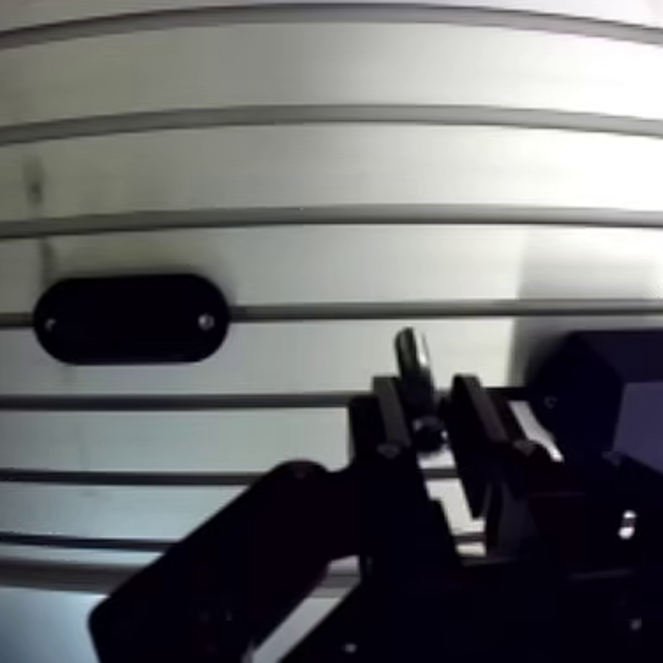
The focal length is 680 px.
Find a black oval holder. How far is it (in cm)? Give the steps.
Position in the image: (129, 318)
Endpoints: (132, 274), (132, 364)
Span in pixels = 364 - 274 = 90 px
Actual span ≈ 4.6 cm
Depth = focal length · actual span / span in pixels = 680 · 4.6 / 90 = 34.8 cm
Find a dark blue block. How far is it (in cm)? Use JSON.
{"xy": [639, 415], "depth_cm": 29.1}
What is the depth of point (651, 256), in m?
0.335
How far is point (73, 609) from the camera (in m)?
0.404
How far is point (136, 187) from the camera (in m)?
0.321
